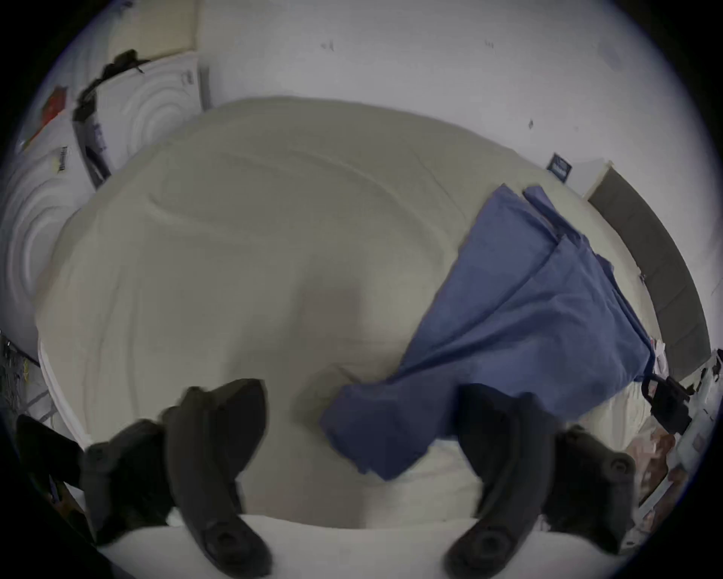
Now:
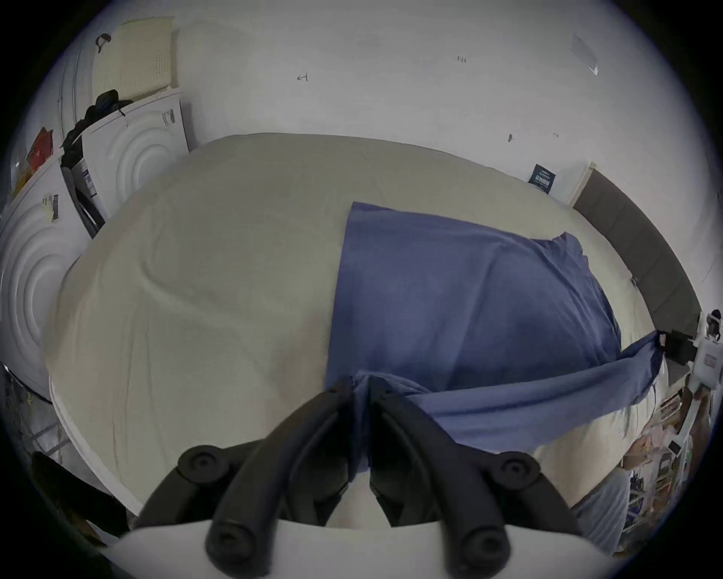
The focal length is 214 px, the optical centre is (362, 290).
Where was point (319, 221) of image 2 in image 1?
[347, 160]
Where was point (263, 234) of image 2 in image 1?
[287, 166]
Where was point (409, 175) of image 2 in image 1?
[433, 139]
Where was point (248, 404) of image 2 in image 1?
[255, 327]
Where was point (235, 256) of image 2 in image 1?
[255, 182]
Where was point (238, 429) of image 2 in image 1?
[237, 359]
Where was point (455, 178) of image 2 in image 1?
[477, 149]
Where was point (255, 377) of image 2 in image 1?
[269, 295]
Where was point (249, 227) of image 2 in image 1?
[272, 161]
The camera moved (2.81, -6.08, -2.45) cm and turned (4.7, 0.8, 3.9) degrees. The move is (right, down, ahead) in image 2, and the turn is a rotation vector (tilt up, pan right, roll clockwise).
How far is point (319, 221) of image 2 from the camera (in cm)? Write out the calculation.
Match in image 1: (347, 160)
Lens distortion: too large to triangulate
Depth ≈ 31.8 cm
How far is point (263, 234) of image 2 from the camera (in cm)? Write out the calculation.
Match in image 1: (287, 166)
Lens distortion: too large to triangulate
Depth ≈ 28.9 cm
